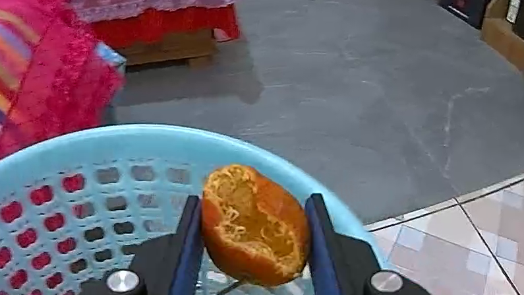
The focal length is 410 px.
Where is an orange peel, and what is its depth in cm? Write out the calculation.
Pixel: (255, 237)
Edges: (202, 225), (308, 227)
Apparent size = √((308 - 202)² + (227 - 225)²) = 106 px
Real size ≈ 2.8 cm
Distance from the camera = focal length × real size / apparent size = 410 × 2.8 / 106 = 10.8 cm
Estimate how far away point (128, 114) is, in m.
1.070
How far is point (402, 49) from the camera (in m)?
1.360
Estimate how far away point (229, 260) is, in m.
0.098
